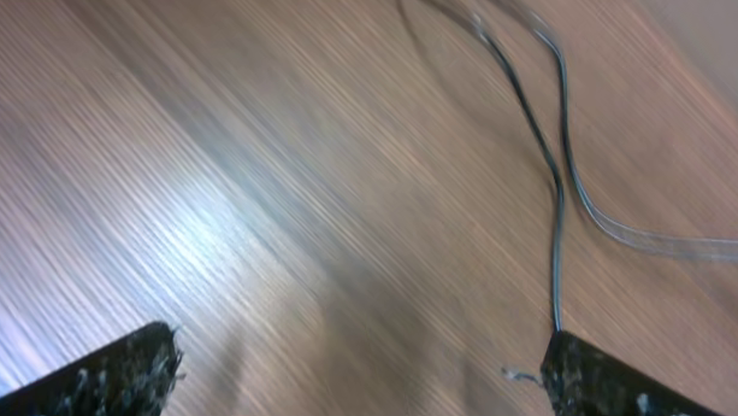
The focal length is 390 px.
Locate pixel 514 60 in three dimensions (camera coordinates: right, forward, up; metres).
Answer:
(0.086, 0.231, 0.087)

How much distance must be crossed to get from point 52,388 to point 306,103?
0.514ft

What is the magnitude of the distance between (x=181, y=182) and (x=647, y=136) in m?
0.27

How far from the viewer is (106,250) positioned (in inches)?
6.23

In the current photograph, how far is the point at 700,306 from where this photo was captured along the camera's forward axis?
0.22 metres

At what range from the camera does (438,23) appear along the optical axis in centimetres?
22.4

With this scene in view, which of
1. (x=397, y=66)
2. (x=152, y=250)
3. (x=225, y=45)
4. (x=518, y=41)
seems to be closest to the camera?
(x=152, y=250)

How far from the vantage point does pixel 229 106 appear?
0.603 feet

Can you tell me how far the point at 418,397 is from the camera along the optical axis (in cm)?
17.5

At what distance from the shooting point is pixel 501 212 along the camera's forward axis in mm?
206

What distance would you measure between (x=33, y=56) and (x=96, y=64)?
0.03 metres

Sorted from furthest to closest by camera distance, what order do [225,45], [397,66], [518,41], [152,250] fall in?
[518,41], [397,66], [225,45], [152,250]

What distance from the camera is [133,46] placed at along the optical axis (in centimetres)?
17.9

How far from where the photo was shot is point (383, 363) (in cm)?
17.4

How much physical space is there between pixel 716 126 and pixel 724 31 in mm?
58

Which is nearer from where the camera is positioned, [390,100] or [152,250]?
[152,250]

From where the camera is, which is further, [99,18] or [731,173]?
[731,173]

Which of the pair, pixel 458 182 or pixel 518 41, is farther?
pixel 518 41

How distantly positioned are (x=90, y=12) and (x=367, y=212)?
0.16 m

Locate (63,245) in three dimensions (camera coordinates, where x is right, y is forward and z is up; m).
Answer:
(-0.123, 0.155, -0.015)

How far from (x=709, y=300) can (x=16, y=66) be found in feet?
1.22

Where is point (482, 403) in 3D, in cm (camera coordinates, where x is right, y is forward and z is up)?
(5.3, 18.1, -9.1)

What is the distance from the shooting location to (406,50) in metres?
0.21
